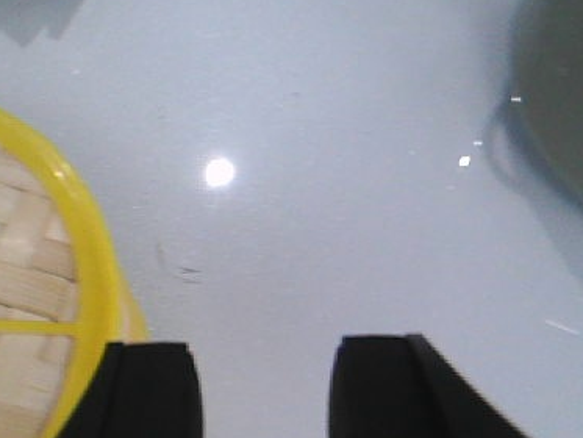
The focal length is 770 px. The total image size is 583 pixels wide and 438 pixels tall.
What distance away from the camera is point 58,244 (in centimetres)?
29.5

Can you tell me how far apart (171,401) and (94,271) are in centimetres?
20.2

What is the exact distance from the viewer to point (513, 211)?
1.524 feet

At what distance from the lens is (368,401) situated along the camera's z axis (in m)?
0.103

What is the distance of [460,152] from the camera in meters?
0.480

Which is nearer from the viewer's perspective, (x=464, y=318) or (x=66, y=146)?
(x=464, y=318)

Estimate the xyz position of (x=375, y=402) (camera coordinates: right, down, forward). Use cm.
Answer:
(1.1, 2.4, 10.2)

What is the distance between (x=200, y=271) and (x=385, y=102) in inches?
6.38

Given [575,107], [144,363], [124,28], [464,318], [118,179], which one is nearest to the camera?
[144,363]

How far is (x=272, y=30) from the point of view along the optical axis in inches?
20.26

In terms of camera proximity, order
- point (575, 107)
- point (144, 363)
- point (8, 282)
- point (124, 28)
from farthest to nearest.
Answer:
1. point (124, 28)
2. point (575, 107)
3. point (8, 282)
4. point (144, 363)

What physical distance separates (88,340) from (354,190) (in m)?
0.226

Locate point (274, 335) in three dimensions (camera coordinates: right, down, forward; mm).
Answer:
(-10, 64, 427)

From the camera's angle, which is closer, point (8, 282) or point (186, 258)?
point (8, 282)

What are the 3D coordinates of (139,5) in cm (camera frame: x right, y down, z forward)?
(-10.4, -14.7, 52.0)

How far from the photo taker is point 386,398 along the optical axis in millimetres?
103

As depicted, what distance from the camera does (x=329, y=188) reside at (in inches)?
18.38

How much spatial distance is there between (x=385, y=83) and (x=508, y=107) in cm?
7.9

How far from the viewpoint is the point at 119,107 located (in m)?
0.485

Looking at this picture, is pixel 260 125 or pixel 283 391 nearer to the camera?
pixel 283 391

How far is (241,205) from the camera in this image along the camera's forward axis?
46.0 cm

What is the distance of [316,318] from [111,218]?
0.441 feet
